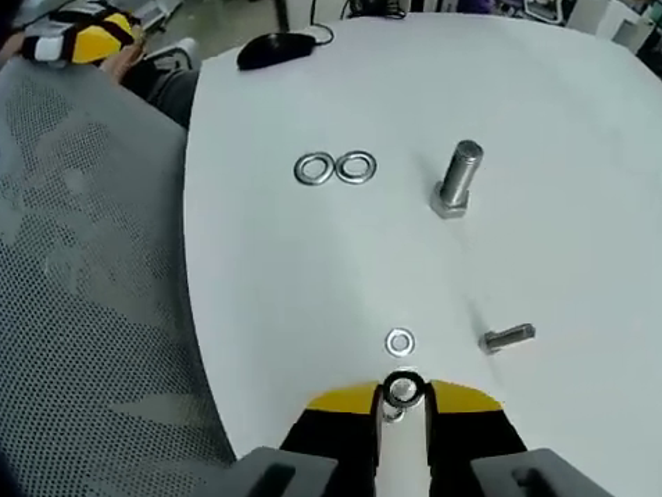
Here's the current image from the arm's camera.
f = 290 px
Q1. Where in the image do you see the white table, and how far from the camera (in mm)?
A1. 596,201, 205 mm

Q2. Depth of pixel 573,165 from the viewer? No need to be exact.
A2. 225 mm

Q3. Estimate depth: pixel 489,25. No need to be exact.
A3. 369 mm

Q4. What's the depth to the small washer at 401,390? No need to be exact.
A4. 122 mm

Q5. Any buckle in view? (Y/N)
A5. N

